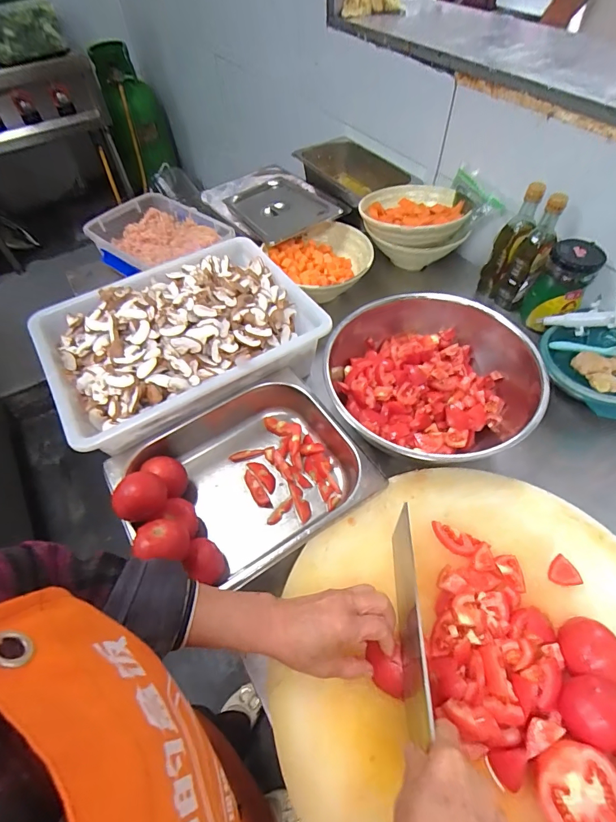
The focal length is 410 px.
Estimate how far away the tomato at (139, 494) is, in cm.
53.9
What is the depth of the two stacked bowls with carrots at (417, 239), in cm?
87.6
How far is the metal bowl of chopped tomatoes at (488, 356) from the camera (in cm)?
62.2
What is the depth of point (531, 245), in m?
0.727
